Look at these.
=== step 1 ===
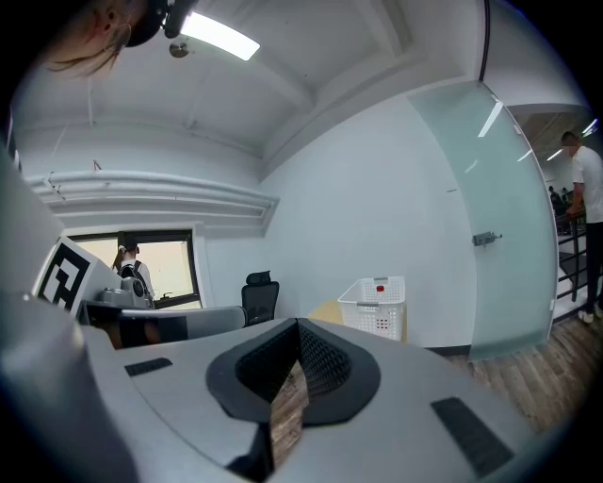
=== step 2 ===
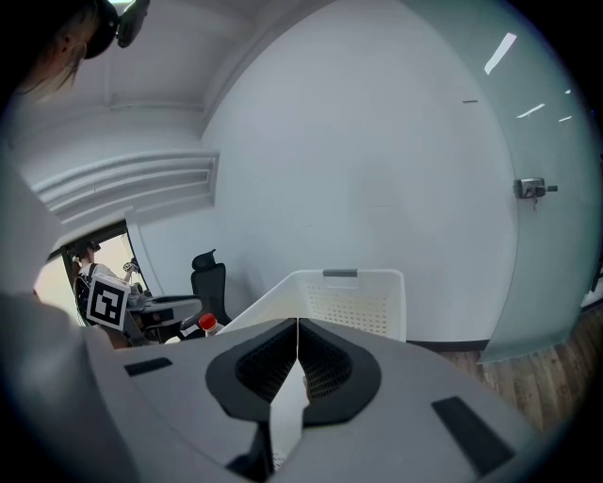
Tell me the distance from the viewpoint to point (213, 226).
The camera depth at point (213, 226) is 1.58 m.
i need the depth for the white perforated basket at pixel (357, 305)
The distance between the lens and the white perforated basket at pixel (357, 305) is 0.29 m.
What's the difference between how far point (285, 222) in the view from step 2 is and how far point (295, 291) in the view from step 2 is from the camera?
The additional distance from the camera to point (285, 222) in the view from step 2, beyond point (295, 291) in the view from step 2, is 0.66 m.
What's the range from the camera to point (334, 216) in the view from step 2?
Point (334, 216) in the view from step 2 has a depth from the camera of 0.80 m.
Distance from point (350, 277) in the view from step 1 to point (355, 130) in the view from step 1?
The Euclidean distance from point (355, 130) in the view from step 1 to point (350, 277) in the view from step 1 measures 1.53 m.
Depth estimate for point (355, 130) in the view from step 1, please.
Measured from the camera, point (355, 130) in the view from step 1 is 1.20 m away.
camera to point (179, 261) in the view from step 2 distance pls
Point (179, 261) in the view from step 2 has a depth from the camera of 1.25 m.
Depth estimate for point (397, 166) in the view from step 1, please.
Looking through the camera, point (397, 166) in the view from step 1 is about 1.02 m away.
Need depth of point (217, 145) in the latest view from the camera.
Point (217, 145) in the latest view appears at a camera distance of 1.19 m.
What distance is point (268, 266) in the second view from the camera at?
The camera depth at point (268, 266) in the second view is 1.30 m.
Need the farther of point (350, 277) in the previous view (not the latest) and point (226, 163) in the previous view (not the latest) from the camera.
Comparing point (226, 163) in the previous view (not the latest) and point (350, 277) in the previous view (not the latest), the more distant object is point (226, 163) in the previous view (not the latest).
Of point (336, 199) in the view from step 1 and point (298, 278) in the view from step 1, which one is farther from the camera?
Of point (298, 278) in the view from step 1 and point (336, 199) in the view from step 1, the more remote from the camera is point (298, 278) in the view from step 1.
